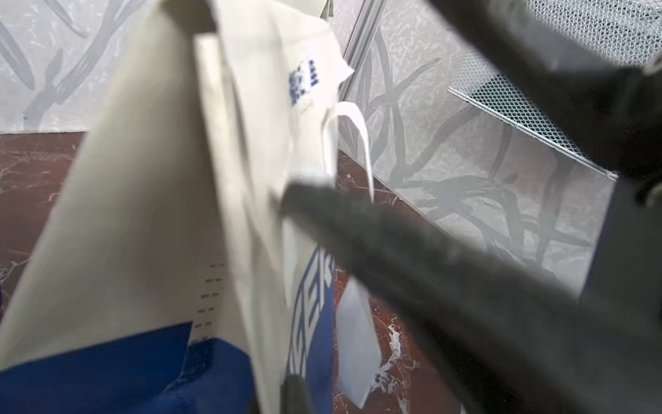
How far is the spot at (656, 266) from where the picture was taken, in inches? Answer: 3.4 in
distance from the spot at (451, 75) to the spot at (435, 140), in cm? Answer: 11.9 cm
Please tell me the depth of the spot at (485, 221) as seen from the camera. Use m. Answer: 0.723 m
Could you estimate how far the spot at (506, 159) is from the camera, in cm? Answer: 68.4 cm
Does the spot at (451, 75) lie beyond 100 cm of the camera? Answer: no
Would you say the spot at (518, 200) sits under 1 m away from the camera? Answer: yes
